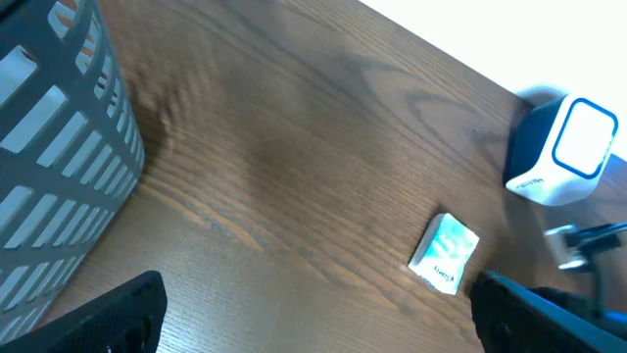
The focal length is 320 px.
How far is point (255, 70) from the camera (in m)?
0.370
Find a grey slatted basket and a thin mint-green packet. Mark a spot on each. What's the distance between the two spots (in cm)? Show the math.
Grey slatted basket: at (71, 138), depth: about 18.3 cm
Thin mint-green packet: at (449, 240), depth: about 35.0 cm
Difference in the image plane: about 30.4 cm
Depth difference = 35.0 - 18.3 = 16.7 cm
Straight-line distance = sqrt(difference in the image plane^2 + depth difference^2) = sqrt(30.4^2 + 16.7^2) = 34.7 cm
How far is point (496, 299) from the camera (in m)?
0.079
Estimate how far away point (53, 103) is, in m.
0.159
